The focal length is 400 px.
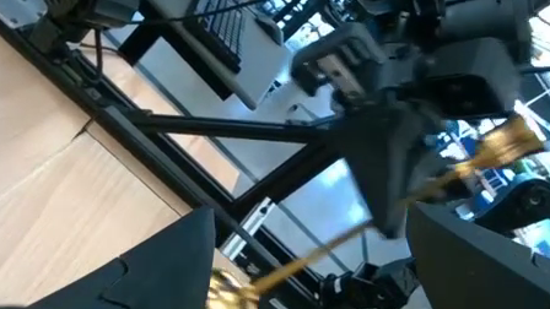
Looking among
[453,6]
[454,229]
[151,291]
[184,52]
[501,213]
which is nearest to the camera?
[151,291]

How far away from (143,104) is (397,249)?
3635 mm

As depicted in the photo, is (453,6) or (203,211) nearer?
(203,211)

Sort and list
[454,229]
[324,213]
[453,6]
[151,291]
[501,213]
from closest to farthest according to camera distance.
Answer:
[151,291] < [454,229] < [453,6] < [501,213] < [324,213]

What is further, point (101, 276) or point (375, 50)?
point (375, 50)

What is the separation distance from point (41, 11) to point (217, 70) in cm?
34.7

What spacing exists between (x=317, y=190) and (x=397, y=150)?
311.2 centimetres

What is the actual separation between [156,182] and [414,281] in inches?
17.02

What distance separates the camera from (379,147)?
261 mm

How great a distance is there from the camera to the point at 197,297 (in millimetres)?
89

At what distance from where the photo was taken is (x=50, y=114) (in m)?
0.502

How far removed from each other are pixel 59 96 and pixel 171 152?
0.177 metres

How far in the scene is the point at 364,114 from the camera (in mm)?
275

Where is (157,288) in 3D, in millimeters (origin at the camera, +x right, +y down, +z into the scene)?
(-20, 23, 68)

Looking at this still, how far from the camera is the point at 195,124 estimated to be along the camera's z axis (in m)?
0.550

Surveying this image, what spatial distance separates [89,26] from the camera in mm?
516

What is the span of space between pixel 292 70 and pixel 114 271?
0.706 feet

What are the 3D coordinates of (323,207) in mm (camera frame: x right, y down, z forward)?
(393, 433, 3245)

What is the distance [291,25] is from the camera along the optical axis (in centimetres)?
347.0

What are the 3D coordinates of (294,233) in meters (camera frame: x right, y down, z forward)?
(0.124, 0.522, 2.637)

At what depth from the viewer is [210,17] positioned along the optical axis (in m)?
0.849

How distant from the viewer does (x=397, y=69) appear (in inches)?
11.31

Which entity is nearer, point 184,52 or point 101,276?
point 101,276
